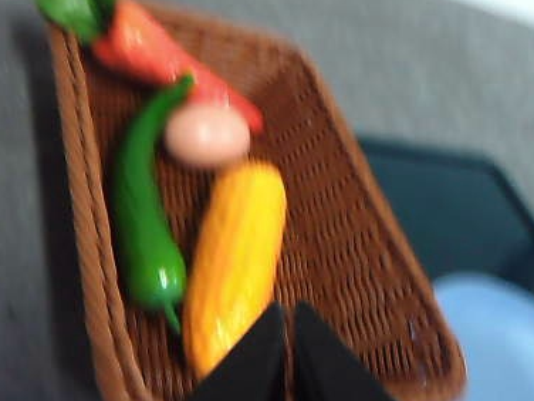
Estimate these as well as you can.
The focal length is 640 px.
> A vertical line sweeps across the photo from left to right. Which does it reach last, the orange-yellow corn located at x=232, y=262 or the green pepper located at x=144, y=208?
The orange-yellow corn.
> Suppose the green pepper located at x=144, y=208 gets flicked horizontally so it crosses the whole picture before leaving. Does it go right or left?
Right.
